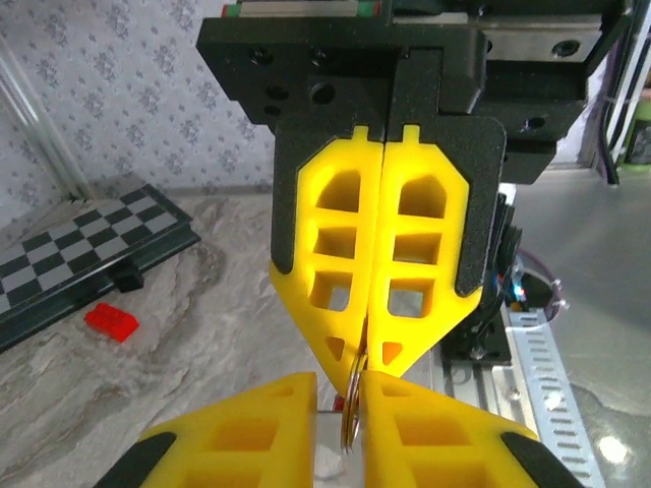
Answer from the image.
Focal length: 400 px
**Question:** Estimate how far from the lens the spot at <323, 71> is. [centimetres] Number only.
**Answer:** 10.2

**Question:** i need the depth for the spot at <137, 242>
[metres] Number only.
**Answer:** 0.585

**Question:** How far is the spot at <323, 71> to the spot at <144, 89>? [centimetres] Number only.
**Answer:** 73.5

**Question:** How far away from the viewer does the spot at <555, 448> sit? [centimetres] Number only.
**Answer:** 34.0

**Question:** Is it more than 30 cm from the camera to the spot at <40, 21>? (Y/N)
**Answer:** Y

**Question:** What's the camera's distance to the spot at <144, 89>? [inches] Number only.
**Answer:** 28.1

